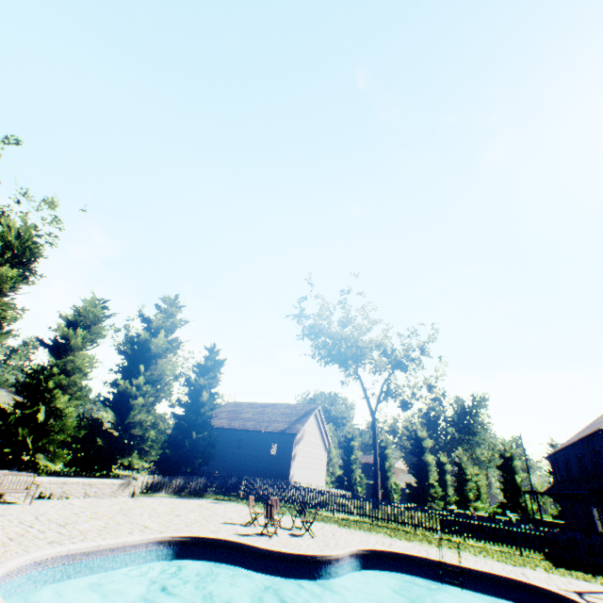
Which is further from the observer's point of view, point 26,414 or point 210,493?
point 210,493

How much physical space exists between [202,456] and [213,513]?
1091 cm

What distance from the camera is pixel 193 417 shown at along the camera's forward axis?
25.9 m

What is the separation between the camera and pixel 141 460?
18.7 m

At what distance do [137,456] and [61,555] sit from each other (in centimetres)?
1224

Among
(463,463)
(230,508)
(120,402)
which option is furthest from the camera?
(463,463)

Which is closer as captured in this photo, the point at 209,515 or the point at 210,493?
the point at 209,515

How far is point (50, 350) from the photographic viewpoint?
653 inches

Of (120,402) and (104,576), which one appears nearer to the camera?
(104,576)

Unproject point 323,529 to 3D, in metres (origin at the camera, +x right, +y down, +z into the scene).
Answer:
(1.11, 11.46, 15.18)

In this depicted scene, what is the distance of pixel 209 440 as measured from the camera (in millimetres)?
26047

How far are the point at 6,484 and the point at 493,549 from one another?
22576 millimetres

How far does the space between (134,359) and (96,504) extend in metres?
9.75

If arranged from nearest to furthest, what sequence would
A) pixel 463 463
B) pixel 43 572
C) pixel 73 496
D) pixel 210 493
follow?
pixel 43 572, pixel 73 496, pixel 210 493, pixel 463 463

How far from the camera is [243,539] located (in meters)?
11.2

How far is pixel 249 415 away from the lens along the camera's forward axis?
41562 mm

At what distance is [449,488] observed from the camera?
58281mm

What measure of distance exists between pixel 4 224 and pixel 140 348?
34.3ft

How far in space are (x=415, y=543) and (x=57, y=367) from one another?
67.8 ft

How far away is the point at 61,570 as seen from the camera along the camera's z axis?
772 cm

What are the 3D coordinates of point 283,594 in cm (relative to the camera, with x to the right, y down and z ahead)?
(-60, 948, 977)

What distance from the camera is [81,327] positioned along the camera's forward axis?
18.0 m

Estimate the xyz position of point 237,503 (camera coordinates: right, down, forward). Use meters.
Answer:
(-4.29, 13.63, 20.33)
